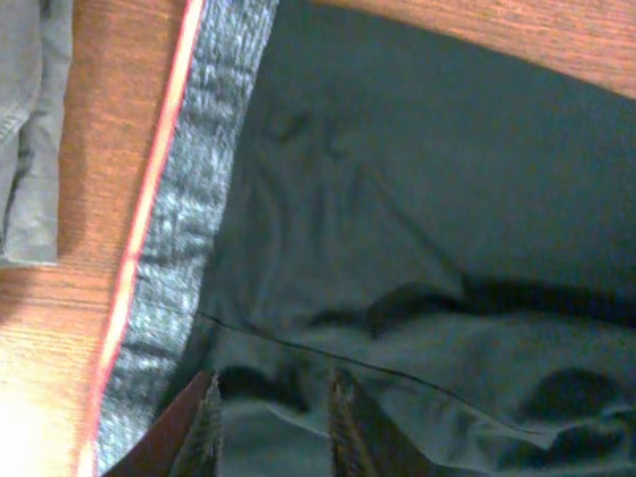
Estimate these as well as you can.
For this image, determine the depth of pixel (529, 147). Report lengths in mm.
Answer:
278 millimeters
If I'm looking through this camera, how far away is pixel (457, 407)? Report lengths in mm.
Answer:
273 millimeters
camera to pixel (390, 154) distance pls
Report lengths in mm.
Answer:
260 millimeters
